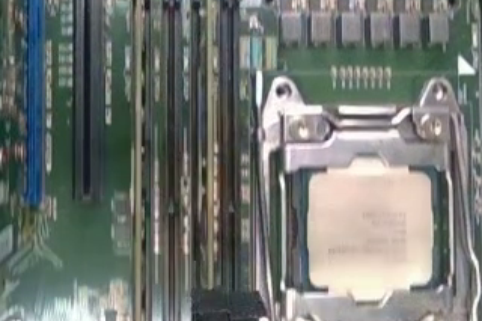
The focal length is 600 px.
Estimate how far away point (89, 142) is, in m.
0.204
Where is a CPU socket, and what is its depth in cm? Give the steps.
Location: (365, 259)
Edge pixels: (256, 213), (470, 213)
Apparent size = 470 - 256 = 214 px
True size ~ 7.5 cm
Distance from the camera = focal length * true size / apparent size = 600 * 7.5 / 214 = 21.0 cm
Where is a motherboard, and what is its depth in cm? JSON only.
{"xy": [47, 83], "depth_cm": 20.7}
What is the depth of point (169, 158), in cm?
20.6
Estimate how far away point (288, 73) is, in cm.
21.1
